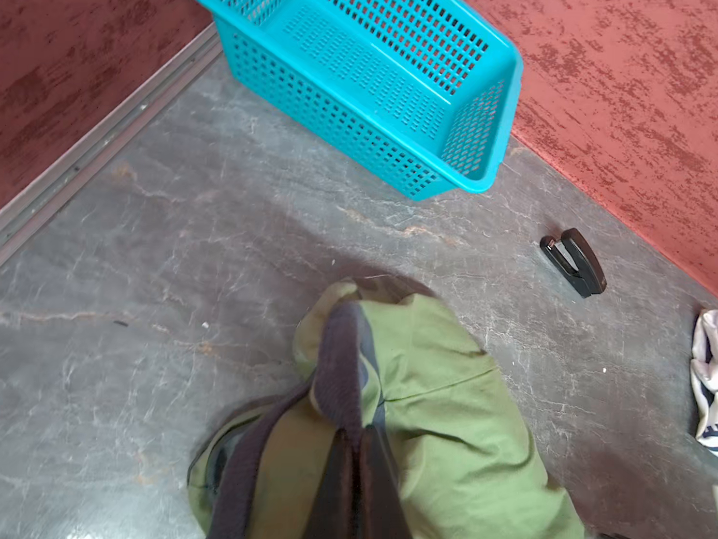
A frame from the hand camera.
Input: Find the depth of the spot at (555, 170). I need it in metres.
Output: 0.577 metres.
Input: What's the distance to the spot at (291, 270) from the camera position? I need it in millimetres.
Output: 352 millimetres.
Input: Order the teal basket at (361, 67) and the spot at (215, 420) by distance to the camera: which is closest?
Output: The spot at (215, 420).
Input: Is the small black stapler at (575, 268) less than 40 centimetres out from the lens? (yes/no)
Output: No.
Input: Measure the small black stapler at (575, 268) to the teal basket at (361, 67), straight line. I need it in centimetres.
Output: 42.8 centimetres.
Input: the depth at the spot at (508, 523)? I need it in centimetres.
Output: 31.5 centimetres.
